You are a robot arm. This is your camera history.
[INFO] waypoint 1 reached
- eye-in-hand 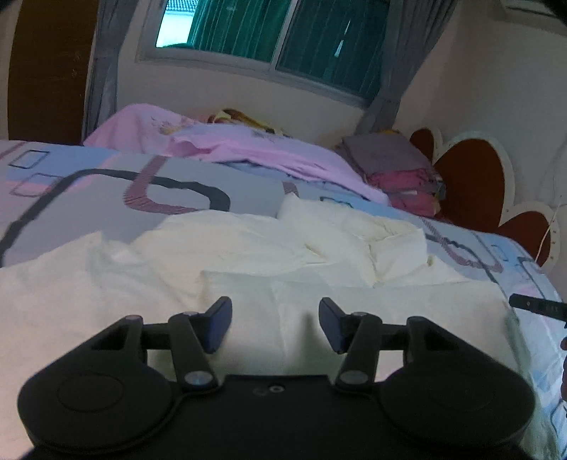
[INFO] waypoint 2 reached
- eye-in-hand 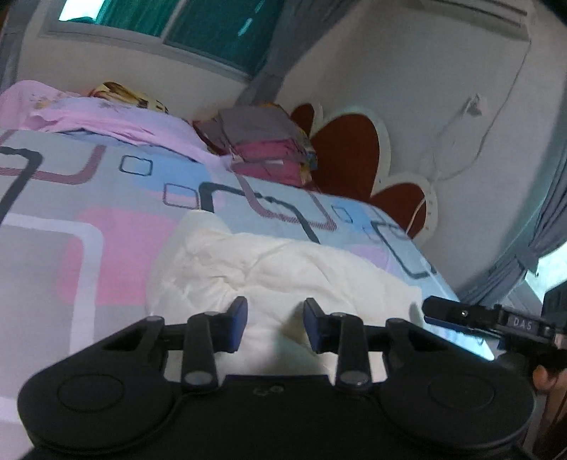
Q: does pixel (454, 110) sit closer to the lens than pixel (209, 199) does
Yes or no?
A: No.
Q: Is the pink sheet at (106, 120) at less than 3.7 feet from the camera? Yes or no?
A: Yes.
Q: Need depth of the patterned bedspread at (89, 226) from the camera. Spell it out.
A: One foot.
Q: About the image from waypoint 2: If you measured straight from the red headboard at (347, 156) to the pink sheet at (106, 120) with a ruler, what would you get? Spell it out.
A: Four feet.
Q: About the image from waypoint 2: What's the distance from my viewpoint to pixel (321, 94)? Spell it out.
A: Six feet.
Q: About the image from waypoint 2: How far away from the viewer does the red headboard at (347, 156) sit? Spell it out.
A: Five feet.
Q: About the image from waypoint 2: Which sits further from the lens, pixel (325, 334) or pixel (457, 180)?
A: Pixel (457, 180).
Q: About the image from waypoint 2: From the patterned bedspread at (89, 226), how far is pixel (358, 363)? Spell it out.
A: One foot.
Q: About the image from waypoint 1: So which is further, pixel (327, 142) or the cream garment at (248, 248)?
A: Pixel (327, 142).
